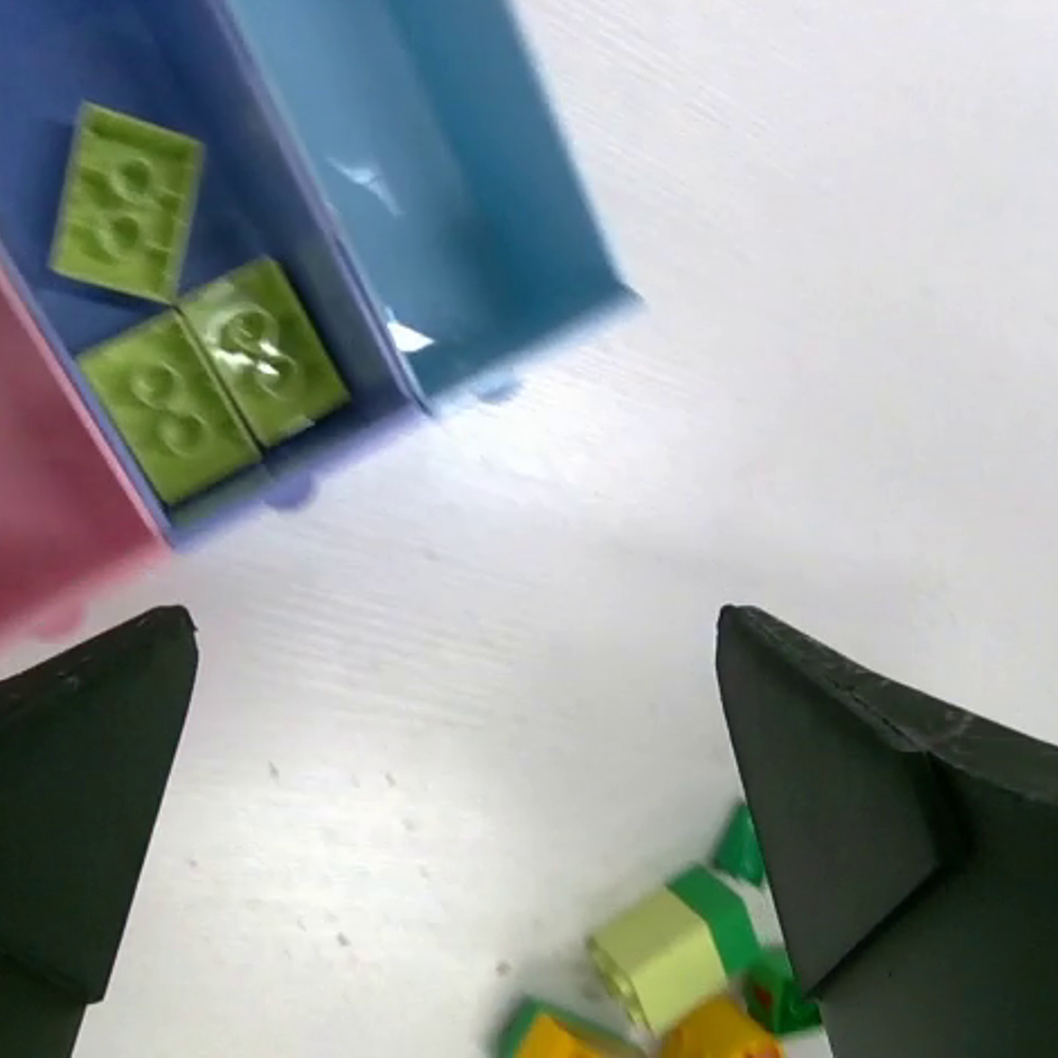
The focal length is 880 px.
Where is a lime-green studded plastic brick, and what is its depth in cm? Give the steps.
Position in the image: (124, 223)
Edge pixels: (108, 287), (146, 125)
Size in pixels = sqrt((146 - 108)**2 + (287 - 125)**2) = 166 px
Actual size ~ 4.6 cm
Depth = focal length * actual size / size in pixels = 880 * 4.6 / 166 = 24.4 cm
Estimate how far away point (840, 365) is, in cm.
38.6
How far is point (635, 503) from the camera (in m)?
0.354
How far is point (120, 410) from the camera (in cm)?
25.8
